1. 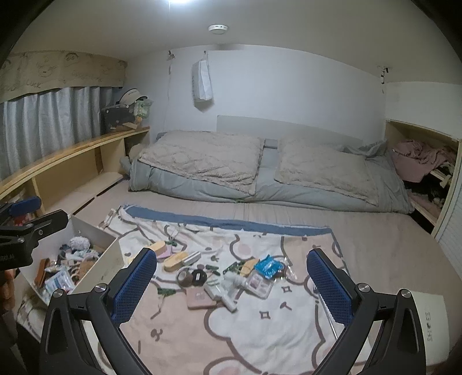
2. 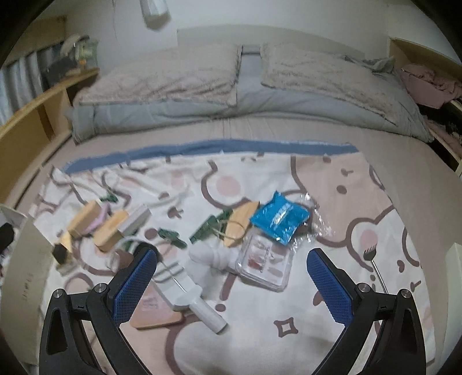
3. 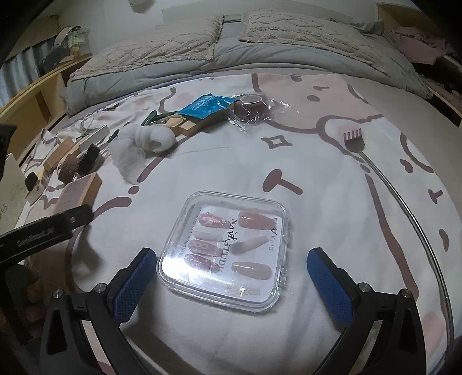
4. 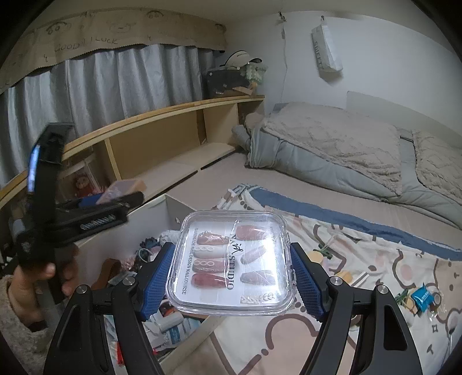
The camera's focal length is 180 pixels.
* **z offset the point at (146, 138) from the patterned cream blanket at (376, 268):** 457 mm
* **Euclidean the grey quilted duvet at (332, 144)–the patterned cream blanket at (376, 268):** 525 mm
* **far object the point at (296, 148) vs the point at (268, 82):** the point at (268, 82)
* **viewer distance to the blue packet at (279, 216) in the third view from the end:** 241 mm
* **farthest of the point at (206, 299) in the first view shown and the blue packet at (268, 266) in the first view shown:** the blue packet at (268, 266) in the first view shown
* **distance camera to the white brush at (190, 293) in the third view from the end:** 182 mm
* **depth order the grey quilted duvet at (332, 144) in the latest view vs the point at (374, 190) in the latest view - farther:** the grey quilted duvet at (332, 144) in the latest view
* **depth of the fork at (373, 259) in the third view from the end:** 207 mm
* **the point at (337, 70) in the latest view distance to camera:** 644 mm
